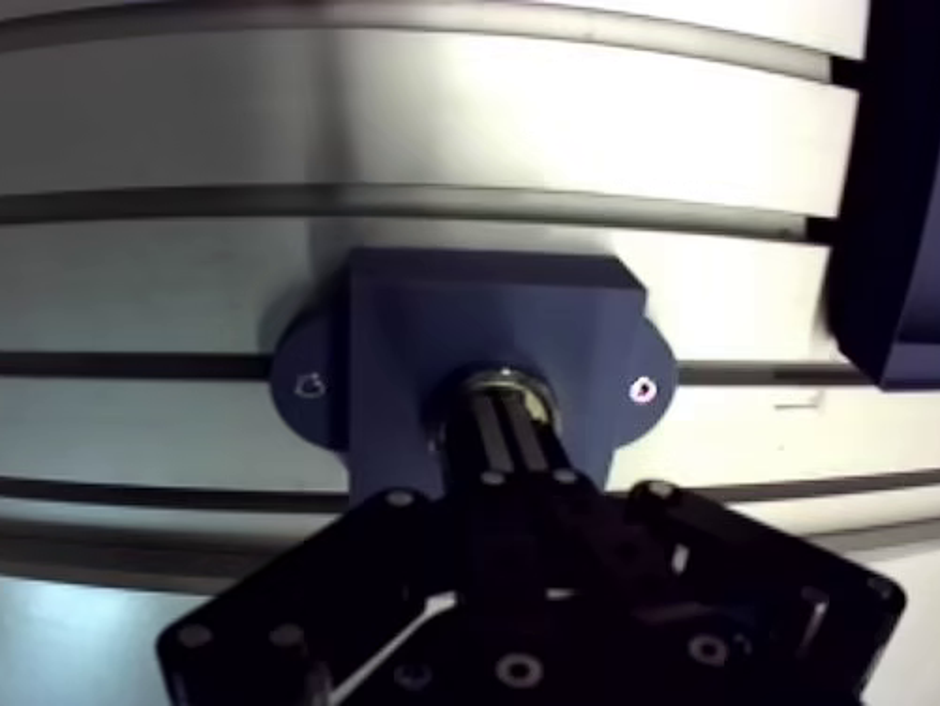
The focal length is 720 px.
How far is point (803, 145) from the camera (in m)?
0.174
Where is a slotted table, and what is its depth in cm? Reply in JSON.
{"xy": [45, 149], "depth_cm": 17.6}
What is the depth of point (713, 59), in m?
0.170
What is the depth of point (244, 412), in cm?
21.6
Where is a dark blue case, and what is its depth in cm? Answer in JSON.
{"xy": [927, 186], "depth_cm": 14.8}
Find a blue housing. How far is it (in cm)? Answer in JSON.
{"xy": [402, 329], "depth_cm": 17.7}
